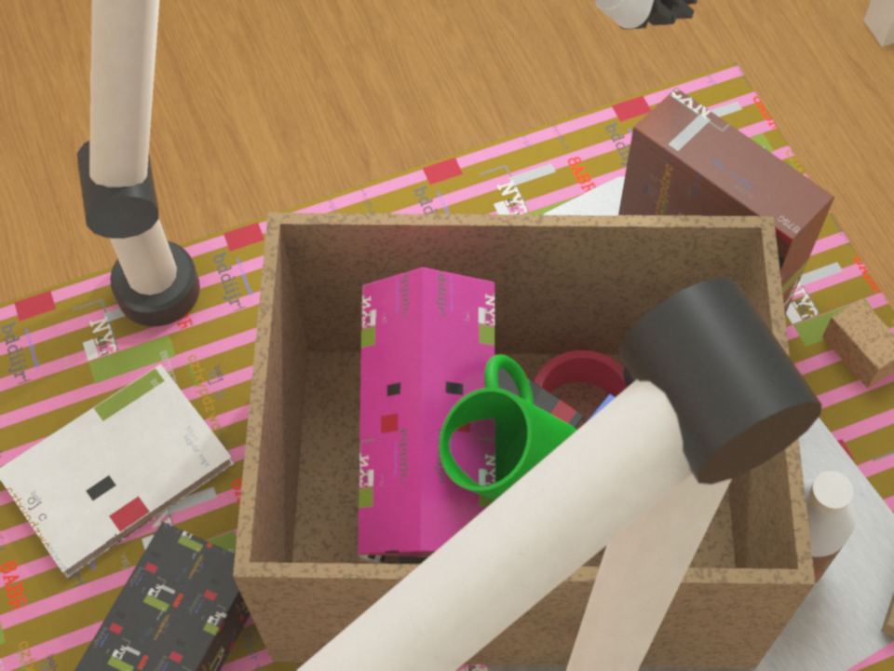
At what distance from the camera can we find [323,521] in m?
1.196

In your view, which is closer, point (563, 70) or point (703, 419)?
point (703, 419)

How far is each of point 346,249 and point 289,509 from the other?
226 mm

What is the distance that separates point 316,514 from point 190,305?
0.798 ft

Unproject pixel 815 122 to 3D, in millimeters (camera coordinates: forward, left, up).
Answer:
(2177, -584, 338)

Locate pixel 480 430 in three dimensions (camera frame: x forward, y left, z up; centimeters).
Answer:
(101.1, -2.5, -7.0)

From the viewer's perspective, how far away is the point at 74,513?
3.899 ft

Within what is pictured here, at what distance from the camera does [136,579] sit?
1110 mm

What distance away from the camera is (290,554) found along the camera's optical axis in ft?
3.819

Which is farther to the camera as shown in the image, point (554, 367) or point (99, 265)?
point (99, 265)

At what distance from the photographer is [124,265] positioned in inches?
48.57

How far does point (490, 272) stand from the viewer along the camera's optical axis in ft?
3.756

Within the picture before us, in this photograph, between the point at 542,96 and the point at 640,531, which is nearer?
the point at 640,531

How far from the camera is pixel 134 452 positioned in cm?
121.5

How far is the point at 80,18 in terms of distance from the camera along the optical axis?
2299mm

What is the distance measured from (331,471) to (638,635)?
0.531 meters

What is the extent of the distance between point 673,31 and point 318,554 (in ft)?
4.519
